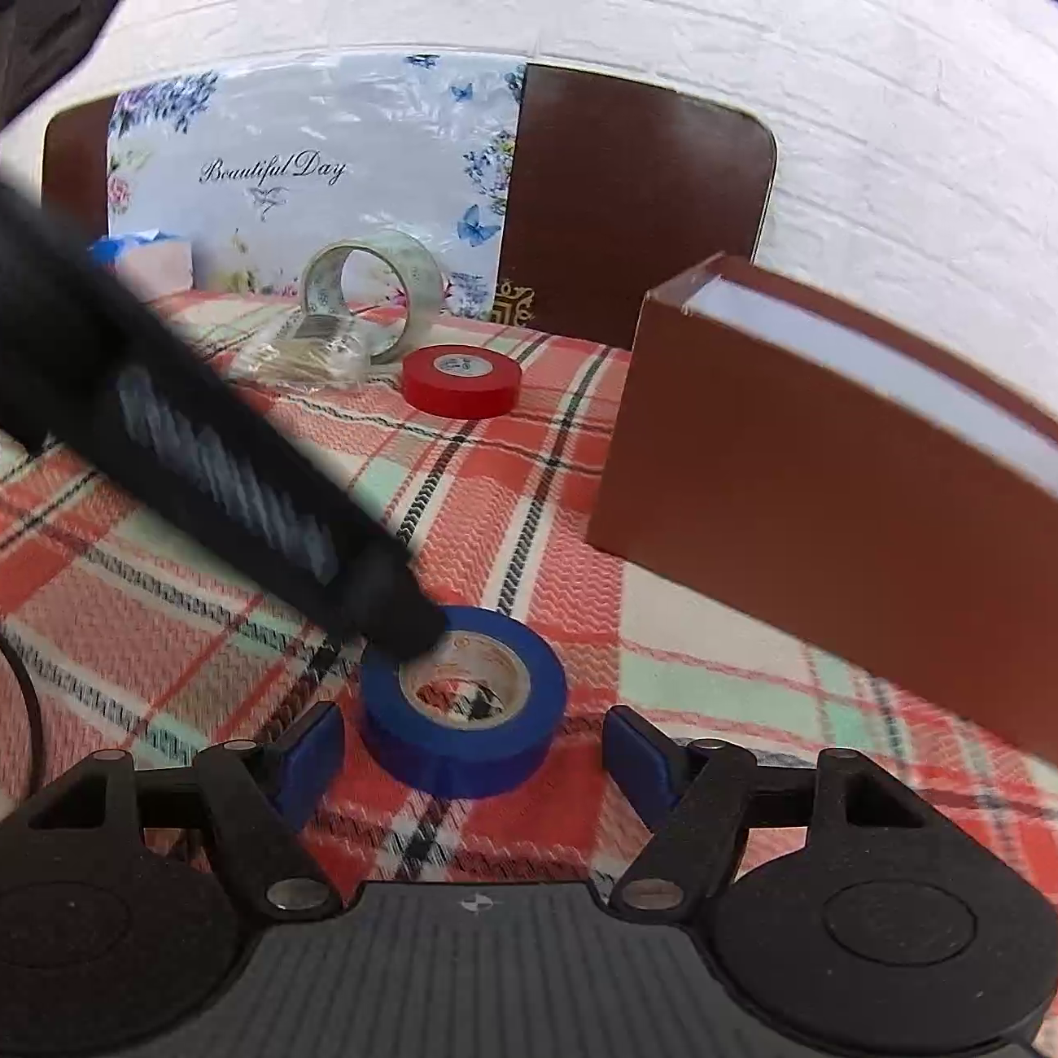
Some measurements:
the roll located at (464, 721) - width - 5.1 cm
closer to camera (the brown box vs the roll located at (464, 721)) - the roll
